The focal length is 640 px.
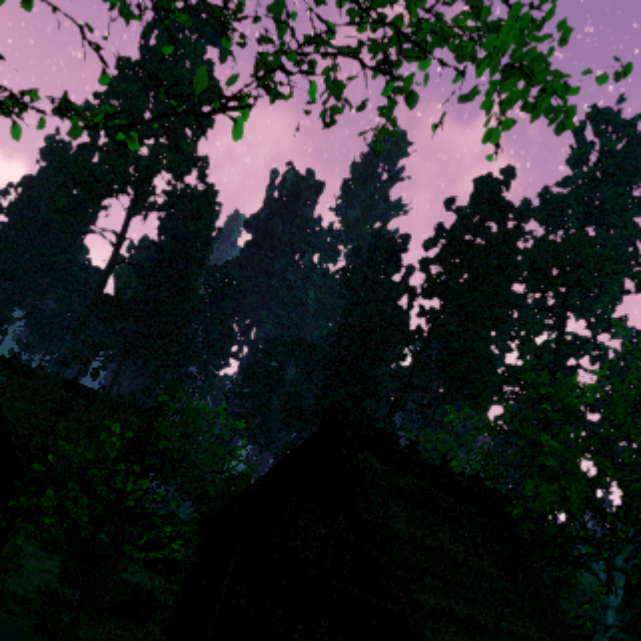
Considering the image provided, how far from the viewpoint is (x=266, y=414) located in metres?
71.4

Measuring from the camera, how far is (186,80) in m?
73.1

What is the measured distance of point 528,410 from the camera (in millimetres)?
63769

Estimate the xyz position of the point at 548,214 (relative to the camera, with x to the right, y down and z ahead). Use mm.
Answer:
(22893, -10168, 76216)

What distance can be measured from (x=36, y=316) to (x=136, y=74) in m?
29.0

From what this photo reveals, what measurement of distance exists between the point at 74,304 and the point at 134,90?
2465cm

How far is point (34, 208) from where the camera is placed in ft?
247

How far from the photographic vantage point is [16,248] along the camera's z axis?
75.9m

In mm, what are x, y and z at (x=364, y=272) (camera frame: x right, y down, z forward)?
(4149, -4668, 74194)

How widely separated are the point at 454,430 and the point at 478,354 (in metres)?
17.2

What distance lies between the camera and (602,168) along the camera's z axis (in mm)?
75481

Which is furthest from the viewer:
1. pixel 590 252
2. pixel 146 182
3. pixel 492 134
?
pixel 146 182

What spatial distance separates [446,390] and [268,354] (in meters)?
19.8

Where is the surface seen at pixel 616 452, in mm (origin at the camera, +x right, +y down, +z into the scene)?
(33813, 16282, 81523)

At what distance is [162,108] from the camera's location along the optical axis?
72258 mm

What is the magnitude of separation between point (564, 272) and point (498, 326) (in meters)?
7.72

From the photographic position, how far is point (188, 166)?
70.5 meters

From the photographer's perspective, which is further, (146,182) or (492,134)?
(146,182)

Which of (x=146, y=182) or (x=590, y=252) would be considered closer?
(x=590, y=252)

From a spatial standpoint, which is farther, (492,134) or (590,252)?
(590,252)

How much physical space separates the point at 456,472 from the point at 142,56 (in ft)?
204

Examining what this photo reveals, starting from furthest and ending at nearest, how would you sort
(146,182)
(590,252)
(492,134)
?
(146,182)
(590,252)
(492,134)

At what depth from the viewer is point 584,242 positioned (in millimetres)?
63593
